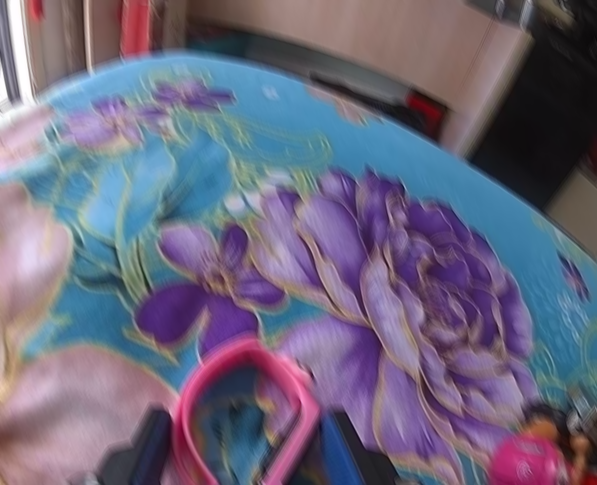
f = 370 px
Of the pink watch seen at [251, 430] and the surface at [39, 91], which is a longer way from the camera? The surface at [39, 91].
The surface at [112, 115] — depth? Roughly 23.4 cm.
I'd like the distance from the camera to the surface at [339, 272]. Roughly 18.7 cm.
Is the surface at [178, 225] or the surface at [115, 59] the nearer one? The surface at [178, 225].
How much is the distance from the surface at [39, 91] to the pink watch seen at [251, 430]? Roughly 142.9 cm.
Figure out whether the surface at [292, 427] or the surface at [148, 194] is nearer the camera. The surface at [292, 427].
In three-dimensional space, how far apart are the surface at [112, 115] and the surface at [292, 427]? Roughly 23.9 cm.
